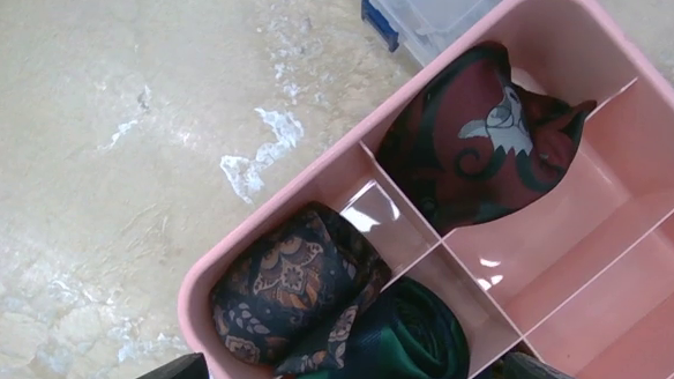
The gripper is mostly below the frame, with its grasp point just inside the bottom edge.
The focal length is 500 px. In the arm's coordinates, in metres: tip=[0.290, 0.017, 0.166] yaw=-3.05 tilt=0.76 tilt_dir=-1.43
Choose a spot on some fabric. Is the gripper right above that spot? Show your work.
Fabric: at (304, 280)
Going straight down, the gripper lands at: (360, 327)
Gap right in the image ≈ -0.025 m
Gap up in the image ≈ 0.019 m
Image right, in the arm's axes = (cos(yaw), sin(yaw)) = (cos(-3.05), sin(-3.05)) = (-0.996, -0.091)
Image up, in the arm's axes = (-sin(yaw), cos(yaw)) = (0.091, -0.996)
Move = gap right · image right + gap up · image up = -0.025 · (-0.996, -0.091) + 0.019 · (0.091, -0.996) = (0.027, -0.017) m
New position = tip + move = (0.290, 0.017) + (0.027, -0.017) = (0.317, 0.000) m
Distance to move = √(0.027² + (-0.017)²) = 0.032 m
Lined up (within 0.02 m)? 0.032 ≥ 0.02, so no
